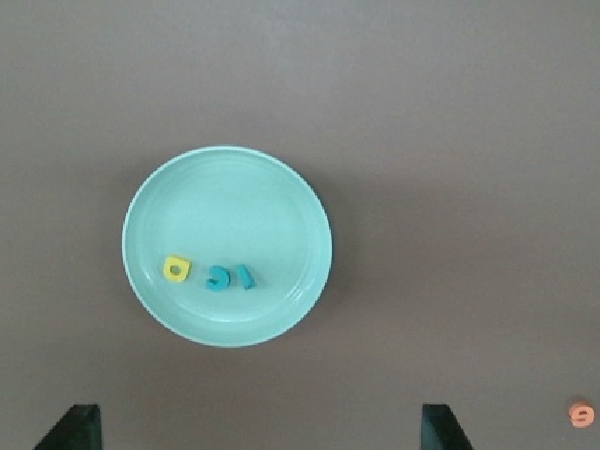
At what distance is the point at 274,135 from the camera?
0.512m

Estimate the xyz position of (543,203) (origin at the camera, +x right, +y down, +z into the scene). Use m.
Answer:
(0.241, -0.021, 0.537)

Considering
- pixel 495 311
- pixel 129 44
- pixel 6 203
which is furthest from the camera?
pixel 495 311

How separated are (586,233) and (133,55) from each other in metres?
0.473

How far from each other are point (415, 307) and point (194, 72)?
31.9cm

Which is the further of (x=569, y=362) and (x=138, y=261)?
(x=569, y=362)

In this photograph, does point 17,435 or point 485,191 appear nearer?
point 485,191

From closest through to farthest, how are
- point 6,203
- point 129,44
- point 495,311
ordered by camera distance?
point 129,44
point 6,203
point 495,311

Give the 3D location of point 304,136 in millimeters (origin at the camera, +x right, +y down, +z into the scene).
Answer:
(4, -84, 514)

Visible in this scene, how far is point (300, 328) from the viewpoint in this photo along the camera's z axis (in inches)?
22.17

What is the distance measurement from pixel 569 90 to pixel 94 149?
1.489 feet

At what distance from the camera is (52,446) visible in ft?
0.414

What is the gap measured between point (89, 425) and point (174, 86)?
404 mm

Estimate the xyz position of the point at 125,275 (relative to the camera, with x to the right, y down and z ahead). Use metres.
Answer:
(-0.175, 0.050, 0.543)

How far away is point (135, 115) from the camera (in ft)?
1.654

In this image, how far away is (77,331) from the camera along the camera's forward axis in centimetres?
55.7

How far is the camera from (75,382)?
0.571 m

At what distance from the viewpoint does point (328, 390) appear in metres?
0.582

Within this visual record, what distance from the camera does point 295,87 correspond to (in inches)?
19.76

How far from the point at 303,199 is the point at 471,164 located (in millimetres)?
167

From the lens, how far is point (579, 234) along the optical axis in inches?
21.50

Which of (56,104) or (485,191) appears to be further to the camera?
(485,191)

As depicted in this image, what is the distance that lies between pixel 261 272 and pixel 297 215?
69 mm
